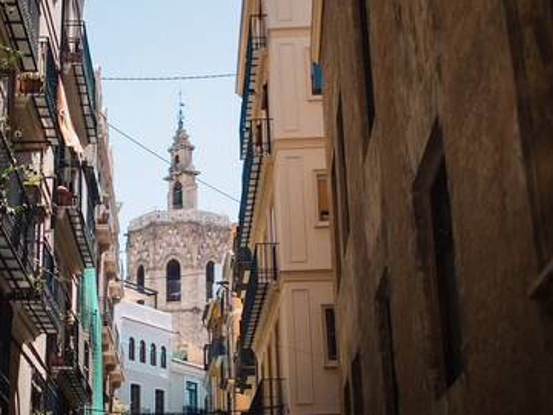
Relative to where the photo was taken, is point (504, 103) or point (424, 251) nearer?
point (504, 103)

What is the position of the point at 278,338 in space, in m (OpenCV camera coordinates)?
(0.05, 3.48, 28.23)

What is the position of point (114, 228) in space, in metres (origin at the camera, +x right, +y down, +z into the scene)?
(-7.28, 0.94, 46.92)

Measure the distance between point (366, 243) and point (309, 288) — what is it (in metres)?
13.1

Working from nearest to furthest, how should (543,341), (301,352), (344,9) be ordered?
(543,341) < (344,9) < (301,352)

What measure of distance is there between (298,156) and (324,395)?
20.0 ft

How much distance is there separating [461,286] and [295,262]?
62.7ft

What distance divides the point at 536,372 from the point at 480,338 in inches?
53.7

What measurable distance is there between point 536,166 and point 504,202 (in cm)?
66

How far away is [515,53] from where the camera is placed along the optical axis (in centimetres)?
550

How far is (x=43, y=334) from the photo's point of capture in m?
24.4

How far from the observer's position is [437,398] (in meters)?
8.66

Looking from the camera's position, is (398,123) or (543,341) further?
(398,123)

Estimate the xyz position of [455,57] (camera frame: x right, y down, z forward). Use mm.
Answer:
(1185, -996, 7017)

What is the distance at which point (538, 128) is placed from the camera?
17.5 ft

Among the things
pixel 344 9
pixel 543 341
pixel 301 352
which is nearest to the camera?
pixel 543 341

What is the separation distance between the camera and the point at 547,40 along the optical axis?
5.41 metres

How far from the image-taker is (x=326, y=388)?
997 inches

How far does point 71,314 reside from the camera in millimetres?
27690

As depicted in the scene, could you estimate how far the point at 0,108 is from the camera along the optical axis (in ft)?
56.5

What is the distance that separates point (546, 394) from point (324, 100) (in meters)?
14.2

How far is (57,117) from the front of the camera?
21.4 m
